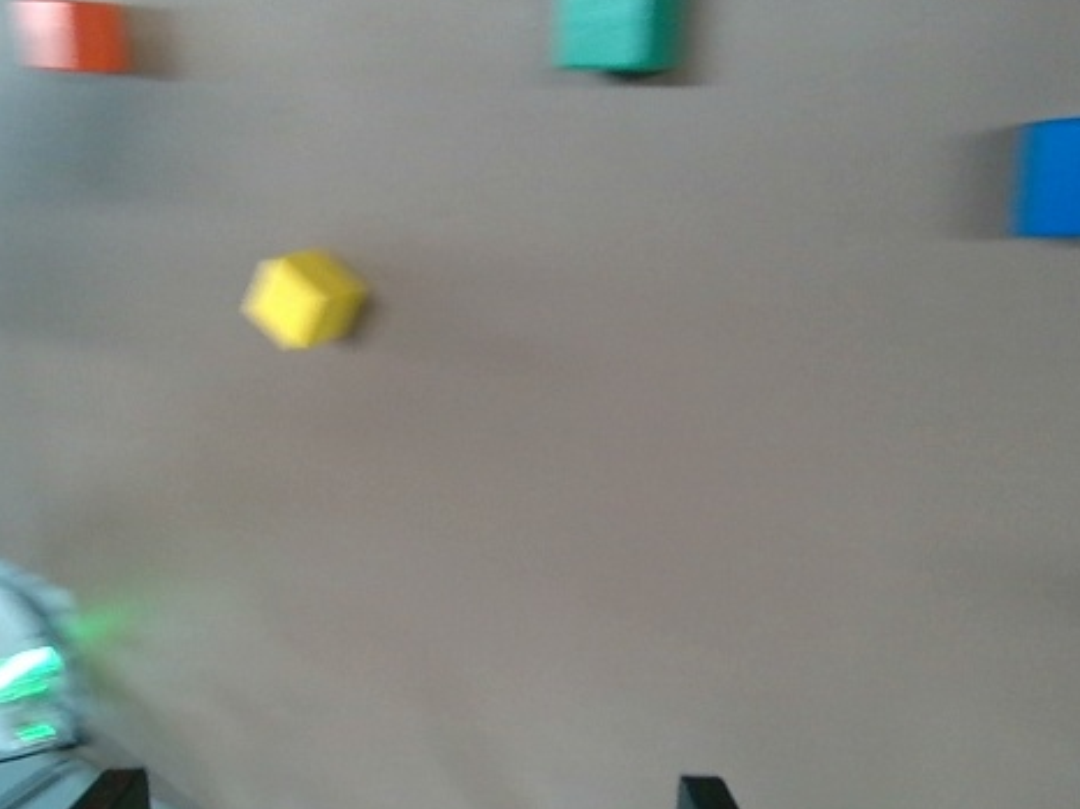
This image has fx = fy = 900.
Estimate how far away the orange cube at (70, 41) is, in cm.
62.6
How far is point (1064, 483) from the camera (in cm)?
47.1
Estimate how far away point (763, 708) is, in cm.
60.8
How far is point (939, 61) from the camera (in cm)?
43.8
